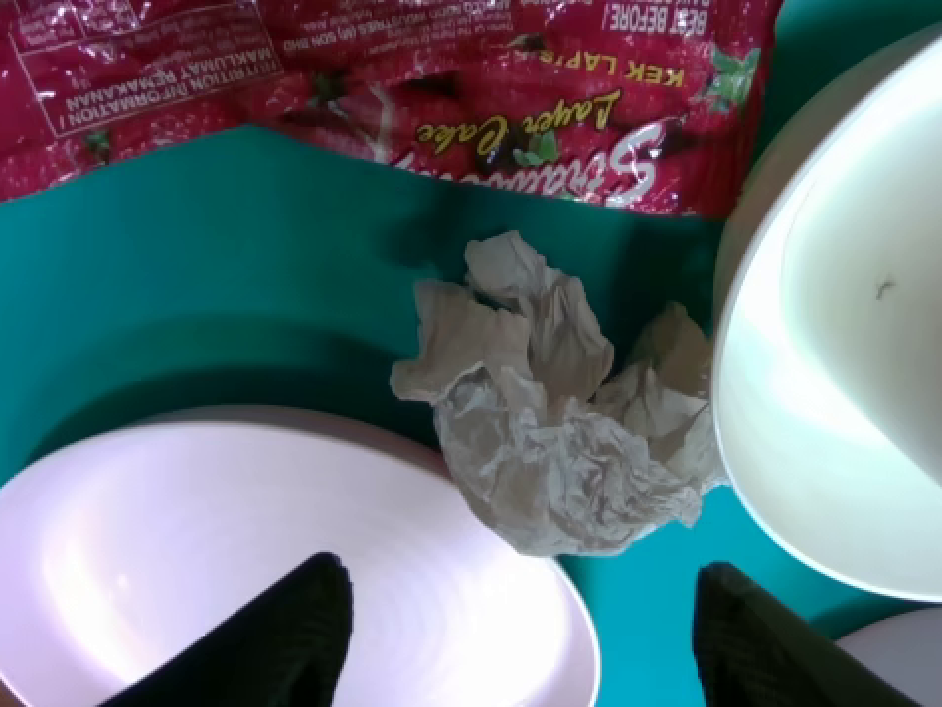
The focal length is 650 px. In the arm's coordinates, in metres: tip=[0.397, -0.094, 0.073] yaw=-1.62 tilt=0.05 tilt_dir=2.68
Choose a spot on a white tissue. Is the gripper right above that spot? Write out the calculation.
White tissue: at (583, 455)
Where the gripper would land: (525, 444)
Error right in the image ≈ 0.011 m
Error up in the image ≈ -0.002 m
Image right, in the arm's axes = (cos(yaw), sin(yaw)) = (cos(-1.62), sin(-1.62)) = (-0.049, -0.999)
Image up, in the arm's axes = (-sin(yaw), cos(yaw)) = (0.999, -0.049)
Move = error right * image right + error up * image up = 0.011 * (-0.049, -0.999) + (-0.002) * (0.999, -0.049) = (-0.003, -0.011) m
Target = tip + move = (0.397, -0.094) + (-0.003, -0.011) = (0.394, -0.105) m
Distance to move = sqrt((-0.003)^2 + (-0.011)^2) = 0.011 m
Lined up (within 0.02 m)? 0.011 < 0.02, so yes
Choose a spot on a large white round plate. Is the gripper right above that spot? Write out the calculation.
Large white round plate: at (146, 529)
Where the gripper would land: (525, 444)
Error right in the image ≈ -0.114 m
Error up in the image ≈ -0.063 m
Image right, in the arm's axes = (cos(yaw), sin(yaw)) = (cos(-1.62), sin(-1.62)) = (-0.049, -0.999)
Image up, in the arm's axes = (-sin(yaw), cos(yaw)) = (0.999, -0.049)
Move = error right * image right + error up * image up = -0.114 * (-0.049, -0.999) + (-0.063) * (0.999, -0.049) = (-0.057, 0.117) m
Target = tip + move = (0.397, -0.094) + (-0.057, 0.117) = (0.340, 0.023) m
Distance to move = sqrt((-0.057)^2 + 0.117^2) = 0.130 m
Lined up (within 0.02 m)? 0.130 >= 0.02, so no
